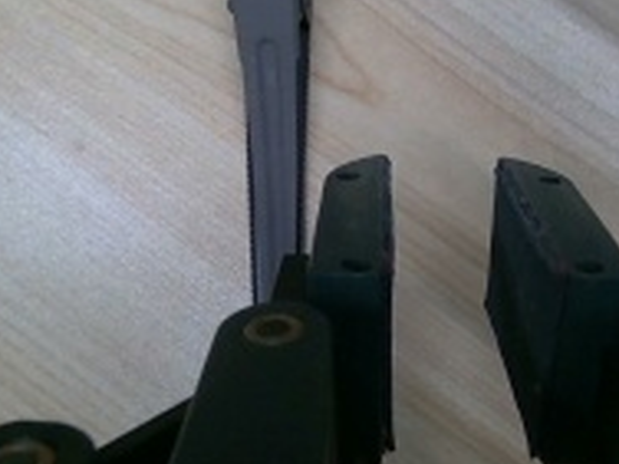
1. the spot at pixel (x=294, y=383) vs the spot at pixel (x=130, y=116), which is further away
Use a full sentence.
Of the spot at pixel (x=294, y=383) and the spot at pixel (x=130, y=116), the one with the larger depth is the spot at pixel (x=130, y=116).
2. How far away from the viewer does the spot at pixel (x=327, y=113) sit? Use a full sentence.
As far as I can tell, the spot at pixel (x=327, y=113) is 130 mm from the camera.
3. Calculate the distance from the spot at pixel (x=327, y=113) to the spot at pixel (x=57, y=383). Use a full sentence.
The Euclidean distance from the spot at pixel (x=327, y=113) to the spot at pixel (x=57, y=383) measures 72 mm.
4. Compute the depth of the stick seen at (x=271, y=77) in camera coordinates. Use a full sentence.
The picture puts the stick seen at (x=271, y=77) at a depth of 125 mm.
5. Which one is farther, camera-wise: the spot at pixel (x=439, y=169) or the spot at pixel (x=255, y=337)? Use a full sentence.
Checking the spot at pixel (x=439, y=169) against the spot at pixel (x=255, y=337), the farther from the camera turns out to be the spot at pixel (x=439, y=169).
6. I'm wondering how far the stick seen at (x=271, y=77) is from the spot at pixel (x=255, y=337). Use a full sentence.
Taking depth into account, the spot at pixel (x=255, y=337) and the stick seen at (x=271, y=77) are 65 mm apart.
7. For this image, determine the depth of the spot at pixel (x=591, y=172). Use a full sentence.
In camera coordinates, the spot at pixel (x=591, y=172) has a depth of 122 mm.
